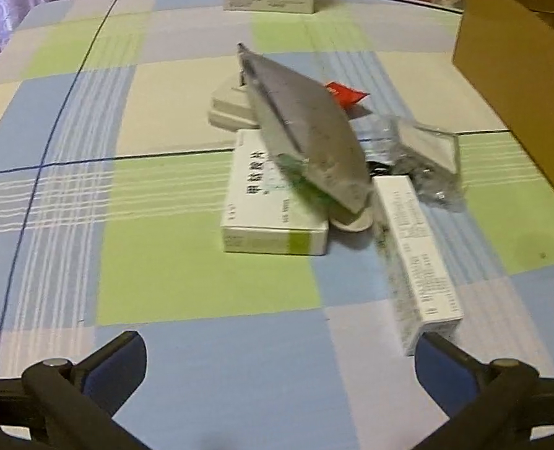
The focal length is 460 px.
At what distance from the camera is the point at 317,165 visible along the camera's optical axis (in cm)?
28.2

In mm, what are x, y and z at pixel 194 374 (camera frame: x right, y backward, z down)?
(-48, -259, 87)

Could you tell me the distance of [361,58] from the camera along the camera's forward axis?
52.4 cm

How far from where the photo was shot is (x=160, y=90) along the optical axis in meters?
0.46

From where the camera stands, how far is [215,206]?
354mm

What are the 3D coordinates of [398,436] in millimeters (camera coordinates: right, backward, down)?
(68, -234, 118)

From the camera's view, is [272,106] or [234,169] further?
[234,169]

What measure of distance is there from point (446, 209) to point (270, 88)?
17.0 cm

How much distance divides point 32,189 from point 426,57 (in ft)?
1.56

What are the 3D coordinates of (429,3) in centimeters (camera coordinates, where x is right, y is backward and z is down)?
(24.7, -66.0, -35.9)

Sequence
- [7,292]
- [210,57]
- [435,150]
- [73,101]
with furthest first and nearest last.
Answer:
[210,57]
[73,101]
[435,150]
[7,292]

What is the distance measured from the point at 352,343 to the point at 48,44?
0.55 meters

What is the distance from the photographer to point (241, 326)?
0.927 feet

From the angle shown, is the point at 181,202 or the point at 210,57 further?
the point at 210,57

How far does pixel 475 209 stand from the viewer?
360mm

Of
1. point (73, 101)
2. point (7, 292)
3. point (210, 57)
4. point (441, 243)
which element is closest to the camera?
point (7, 292)

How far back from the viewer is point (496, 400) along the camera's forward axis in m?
0.08

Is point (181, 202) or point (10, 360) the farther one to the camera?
point (181, 202)

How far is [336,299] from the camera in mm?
298

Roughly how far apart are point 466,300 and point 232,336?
0.525ft

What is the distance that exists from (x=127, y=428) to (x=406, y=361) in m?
0.17

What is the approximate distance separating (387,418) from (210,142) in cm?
27.5

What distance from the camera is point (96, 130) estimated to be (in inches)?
16.40
